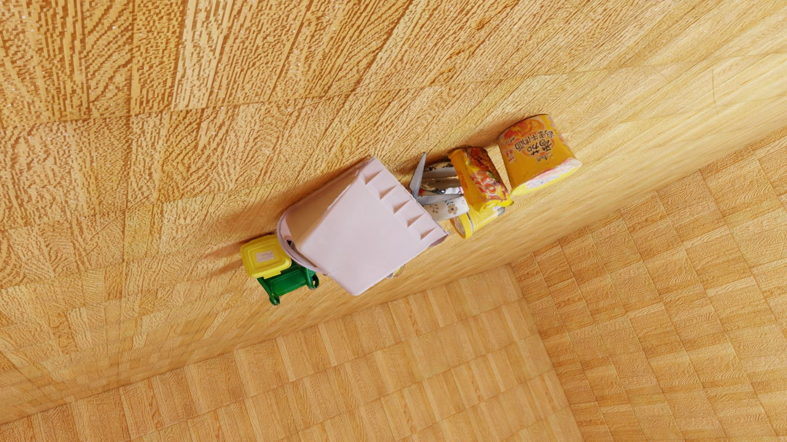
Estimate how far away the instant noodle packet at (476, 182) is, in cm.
105.0
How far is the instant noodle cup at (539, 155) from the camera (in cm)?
105.2
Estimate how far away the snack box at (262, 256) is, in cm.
114.4
